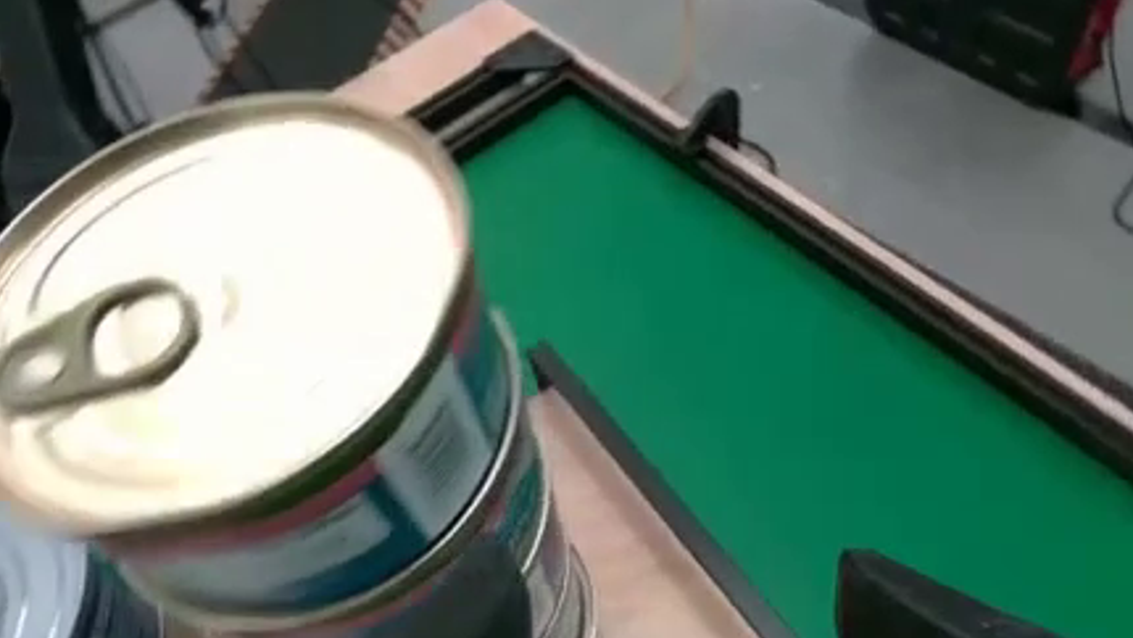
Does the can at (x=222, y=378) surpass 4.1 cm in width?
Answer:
Yep
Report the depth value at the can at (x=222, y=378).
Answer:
It's about 12.9 cm away.
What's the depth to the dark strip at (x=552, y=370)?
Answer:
39.3 cm from the camera.
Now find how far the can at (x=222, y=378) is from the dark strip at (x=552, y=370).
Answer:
About 26.7 cm.
